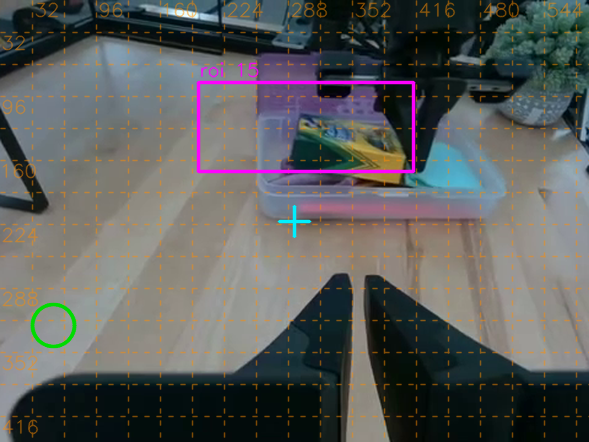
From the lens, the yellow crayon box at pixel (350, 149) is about 34.0 cm away.
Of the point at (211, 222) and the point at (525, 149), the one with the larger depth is the point at (525, 149).
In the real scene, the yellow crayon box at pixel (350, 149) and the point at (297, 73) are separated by 19.0 cm, point to point.
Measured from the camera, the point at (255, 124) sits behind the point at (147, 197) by 11.0 cm.
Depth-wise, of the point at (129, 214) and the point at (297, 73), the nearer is the point at (129, 214).
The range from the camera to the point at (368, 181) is 35.1 cm.
